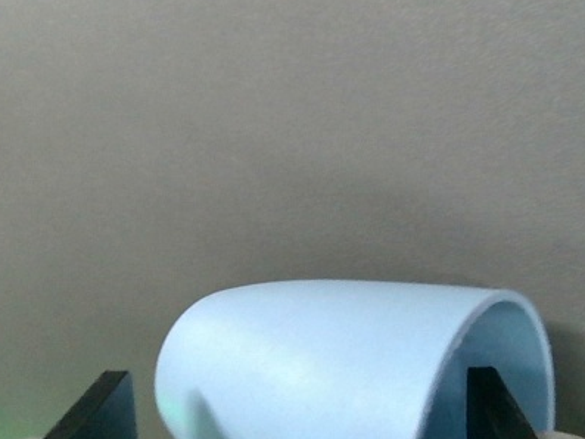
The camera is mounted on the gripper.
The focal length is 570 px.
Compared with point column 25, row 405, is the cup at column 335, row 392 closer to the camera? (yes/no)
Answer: yes
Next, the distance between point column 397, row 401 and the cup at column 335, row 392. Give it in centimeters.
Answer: Estimated: 1.6 centimeters.
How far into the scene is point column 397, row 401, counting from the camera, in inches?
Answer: 4.5 inches, roughly.
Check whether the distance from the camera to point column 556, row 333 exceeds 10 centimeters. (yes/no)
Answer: yes
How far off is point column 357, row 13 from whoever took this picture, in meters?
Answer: Point column 357, row 13 sits about 0.204 meters away.
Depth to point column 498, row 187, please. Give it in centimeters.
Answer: Depth: 17.2 centimeters.
